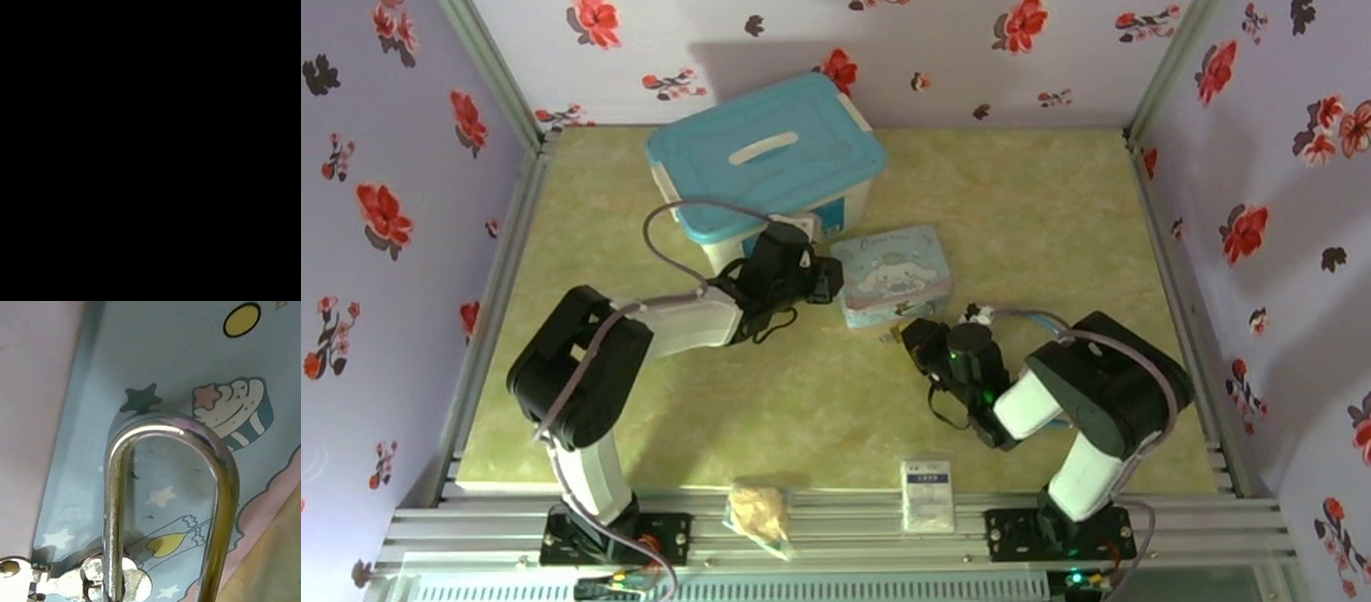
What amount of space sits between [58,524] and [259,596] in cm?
5.8

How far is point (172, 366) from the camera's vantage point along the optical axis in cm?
7.5

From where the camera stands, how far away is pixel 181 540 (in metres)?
0.11

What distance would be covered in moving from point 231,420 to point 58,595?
0.06 meters

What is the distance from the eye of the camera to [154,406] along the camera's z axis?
0.08m

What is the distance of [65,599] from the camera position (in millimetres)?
110

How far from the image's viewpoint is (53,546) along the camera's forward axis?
0.320 feet

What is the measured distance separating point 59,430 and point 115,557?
3.5 centimetres

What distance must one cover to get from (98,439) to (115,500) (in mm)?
14

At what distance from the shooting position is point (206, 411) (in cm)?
8.2

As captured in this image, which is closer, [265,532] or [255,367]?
[255,367]

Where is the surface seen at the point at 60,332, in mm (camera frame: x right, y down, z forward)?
(-13, -18, 67)

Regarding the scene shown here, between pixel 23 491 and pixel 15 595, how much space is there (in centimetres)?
3.1

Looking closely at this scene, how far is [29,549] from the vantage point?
0.10 m

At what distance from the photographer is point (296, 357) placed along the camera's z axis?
0.258ft

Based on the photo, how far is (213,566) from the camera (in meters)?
0.09

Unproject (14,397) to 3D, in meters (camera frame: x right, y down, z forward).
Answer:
(-0.022, -0.009, 0.071)

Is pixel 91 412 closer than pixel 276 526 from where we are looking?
Yes

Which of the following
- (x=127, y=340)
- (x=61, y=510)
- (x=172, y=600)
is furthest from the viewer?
(x=172, y=600)

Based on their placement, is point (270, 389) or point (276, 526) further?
point (276, 526)

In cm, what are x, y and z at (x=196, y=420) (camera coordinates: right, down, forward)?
(0.8, -0.5, 7.6)

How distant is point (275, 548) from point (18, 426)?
6.9 centimetres

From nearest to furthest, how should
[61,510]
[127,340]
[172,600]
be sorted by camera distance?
[127,340] → [61,510] → [172,600]
